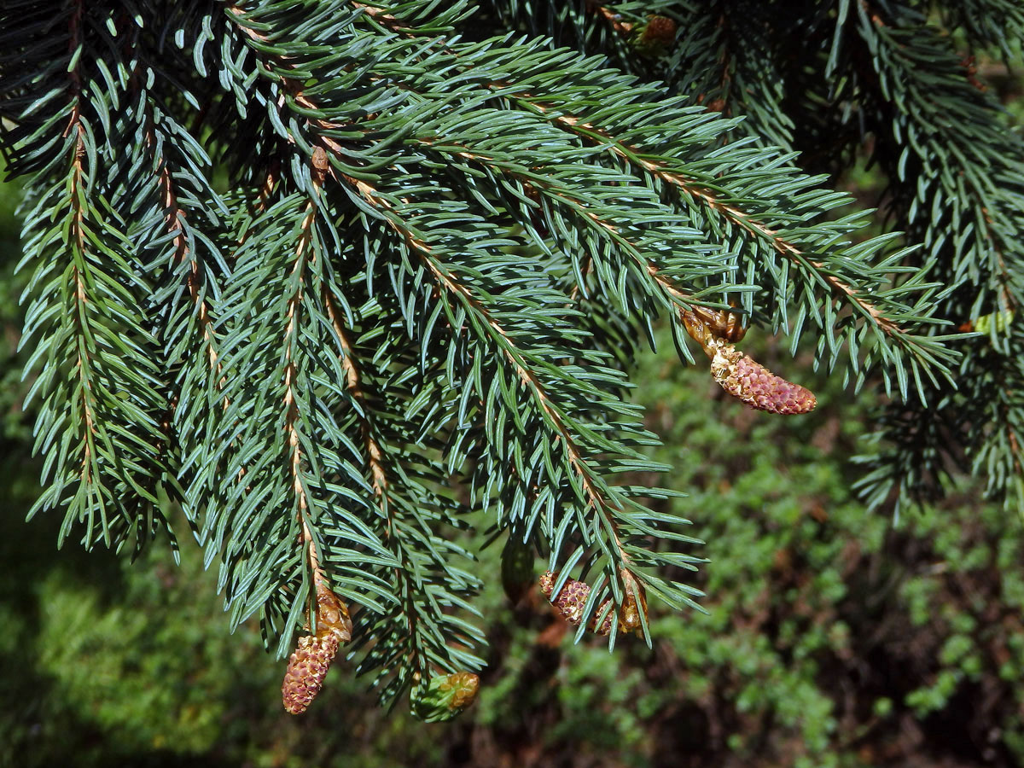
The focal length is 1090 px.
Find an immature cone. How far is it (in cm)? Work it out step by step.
Location: (316, 650)
Edges: (291, 712), (337, 596)
Span in the image = √((337 - 291)² + (712 - 596)²) = 125 px
True span ≈ 2.8 cm
Depth = focal length × true span / span in the image = 1090 × 2.8 / 125 = 24.4 cm
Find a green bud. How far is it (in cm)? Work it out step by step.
Location: (444, 696)
Edges: (411, 710), (480, 681)
Span in the image = √((480 - 411)² + (710 - 681)²) = 75 px
True span ≈ 1.8 cm
Depth = focal length × true span / span in the image = 1090 × 1.8 / 75 = 26.2 cm
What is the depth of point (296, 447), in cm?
24.9
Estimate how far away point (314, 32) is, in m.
0.256
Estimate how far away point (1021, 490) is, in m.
0.355
